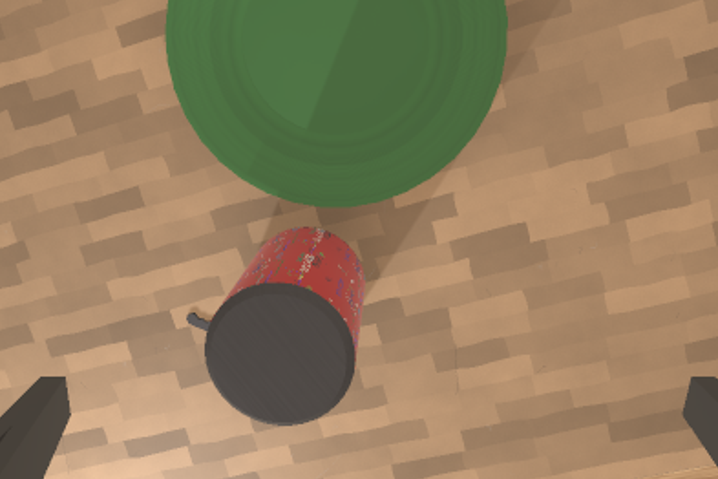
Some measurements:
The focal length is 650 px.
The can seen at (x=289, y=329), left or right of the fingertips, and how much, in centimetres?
1.9 left
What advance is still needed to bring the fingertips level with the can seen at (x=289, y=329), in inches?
7.5
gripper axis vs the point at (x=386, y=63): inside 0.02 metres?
No.
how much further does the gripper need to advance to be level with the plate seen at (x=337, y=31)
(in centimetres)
31.5
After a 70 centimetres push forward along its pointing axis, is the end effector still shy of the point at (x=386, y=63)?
No.
